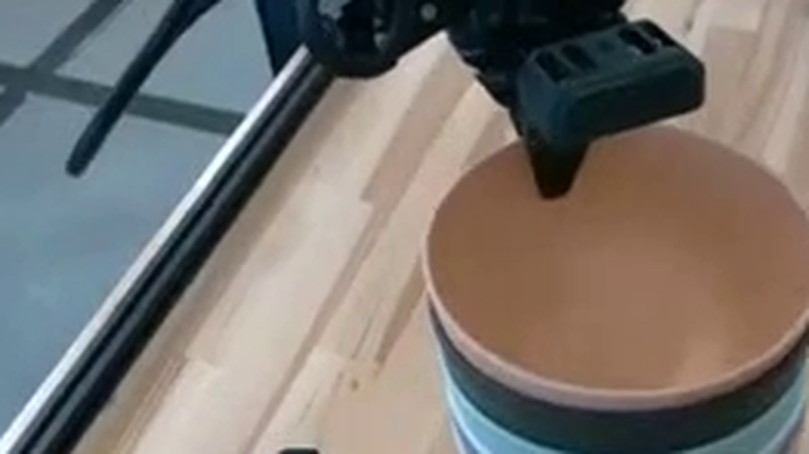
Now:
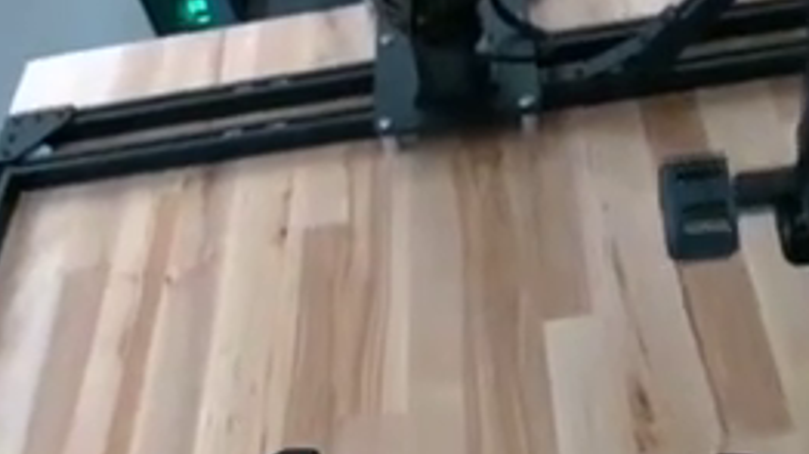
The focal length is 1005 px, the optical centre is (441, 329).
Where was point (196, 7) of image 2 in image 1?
out of view
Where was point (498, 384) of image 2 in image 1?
out of view
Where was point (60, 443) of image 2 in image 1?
[432, 132]
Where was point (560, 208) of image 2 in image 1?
out of view
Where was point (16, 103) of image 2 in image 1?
out of view
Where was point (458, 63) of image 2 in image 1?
out of view
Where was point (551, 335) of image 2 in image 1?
out of view
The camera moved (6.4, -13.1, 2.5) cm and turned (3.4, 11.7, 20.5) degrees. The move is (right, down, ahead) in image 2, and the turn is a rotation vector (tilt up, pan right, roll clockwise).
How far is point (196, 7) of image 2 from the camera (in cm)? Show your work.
Match in image 1: out of view, so can't triangulate
Estimated depth ≈ 219.3 cm
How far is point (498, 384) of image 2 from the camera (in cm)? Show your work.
Match in image 1: out of view, so can't triangulate
Estimated depth ≈ 60.8 cm
